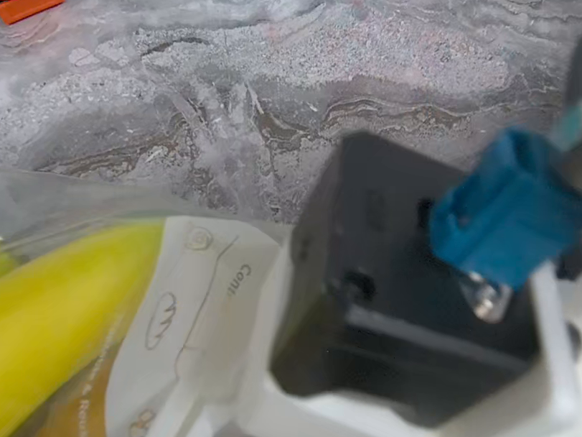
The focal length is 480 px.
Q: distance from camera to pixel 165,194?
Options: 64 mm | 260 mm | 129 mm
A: 260 mm
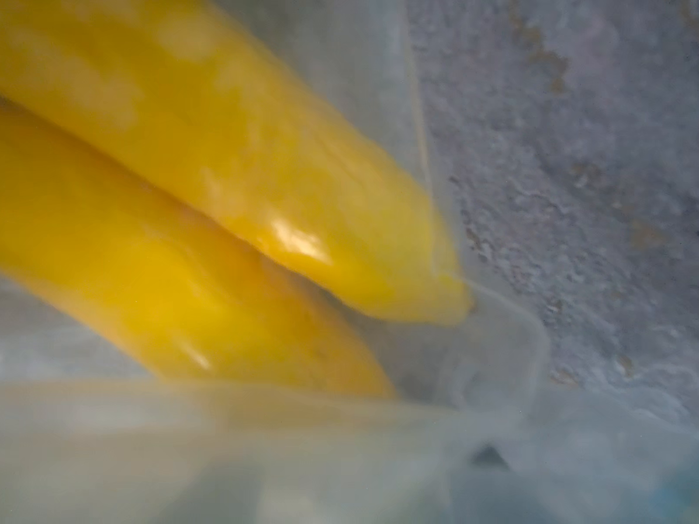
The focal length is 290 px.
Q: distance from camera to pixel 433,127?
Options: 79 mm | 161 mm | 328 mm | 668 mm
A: 79 mm
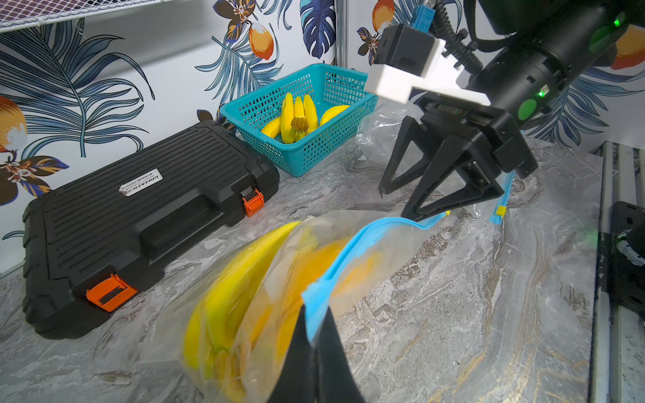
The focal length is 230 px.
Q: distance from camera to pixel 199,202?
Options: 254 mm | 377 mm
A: 377 mm
